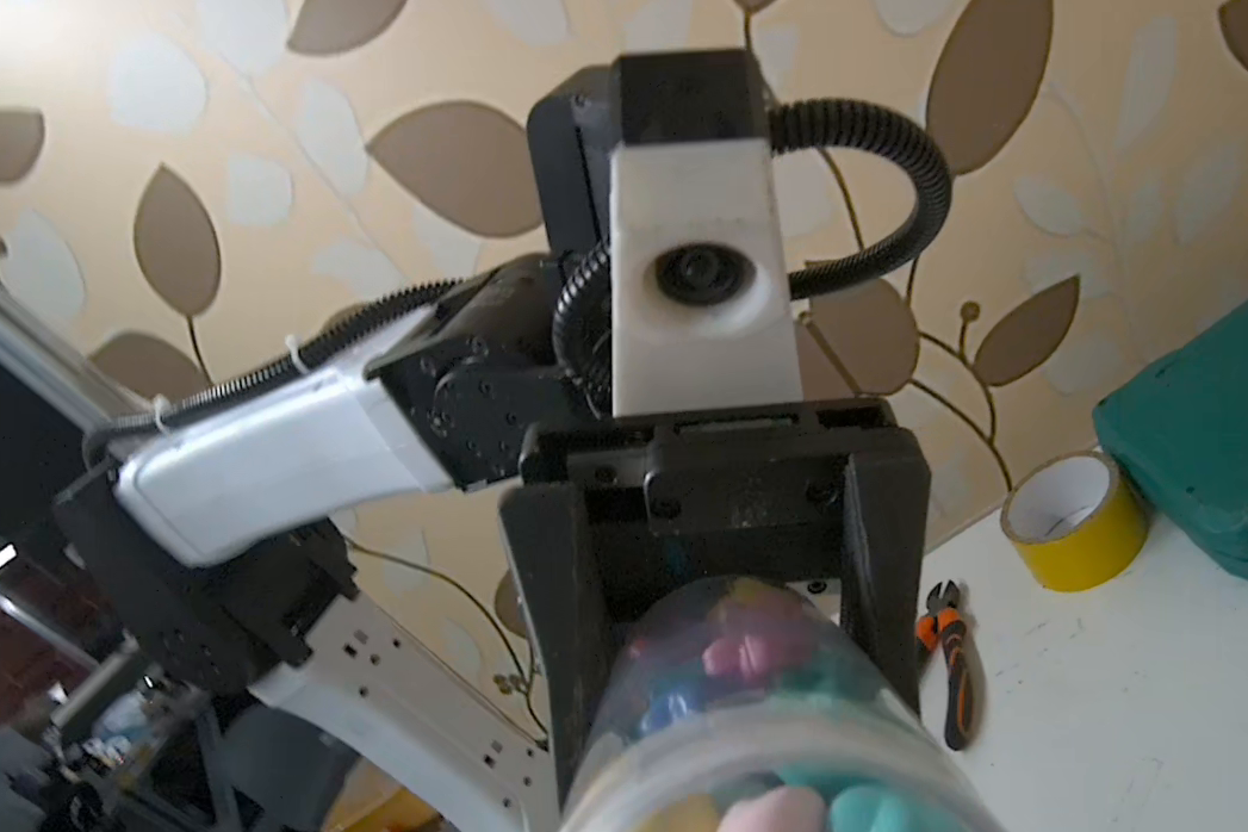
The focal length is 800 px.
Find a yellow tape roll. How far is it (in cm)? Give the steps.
Pixel: (1087, 489)
Endpoints: (1039, 469), (1114, 575)
Span in the image = sqrt((1114 - 1039)**2 + (575 - 469)**2) = 130 px
Physical span ~ 10.0 cm
Distance = focal length * physical span / span in the image = 800 * 10.0 / 130 = 61.5 cm
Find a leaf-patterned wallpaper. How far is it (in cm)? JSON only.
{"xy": [190, 56], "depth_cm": 61.2}
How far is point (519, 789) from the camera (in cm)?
52.8
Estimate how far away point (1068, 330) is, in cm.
69.2
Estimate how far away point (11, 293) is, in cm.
70.7
